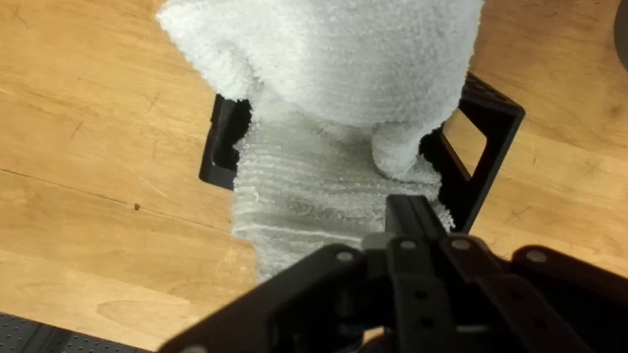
Relative to the camera, the boxy black perforated basket at (490, 162) sits at a depth of 20.4 cm.
distance from point (582, 56) to the boxy black perforated basket at (490, 162) is roughly 16.8 cm
The distance between the lens and point (46, 218) is 39.6 cm.
Of point (449, 348) and point (10, 194), the one farther from the camera is point (10, 194).
